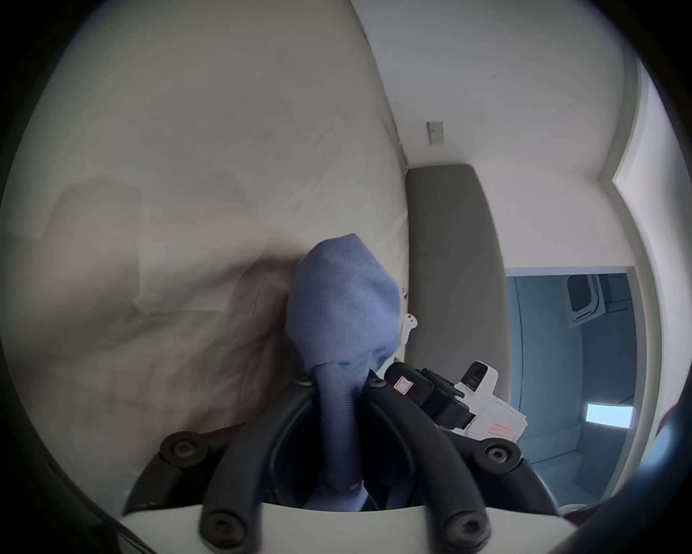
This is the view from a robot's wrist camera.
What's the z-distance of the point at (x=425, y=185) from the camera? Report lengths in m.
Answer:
Looks like 1.163 meters.
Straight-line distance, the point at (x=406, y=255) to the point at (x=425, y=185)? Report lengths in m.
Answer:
Best guess: 0.584 meters.
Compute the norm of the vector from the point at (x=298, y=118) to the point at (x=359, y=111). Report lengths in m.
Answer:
Around 0.268 meters.
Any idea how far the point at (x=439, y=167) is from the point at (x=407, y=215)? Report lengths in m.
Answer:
Approximately 0.511 meters.
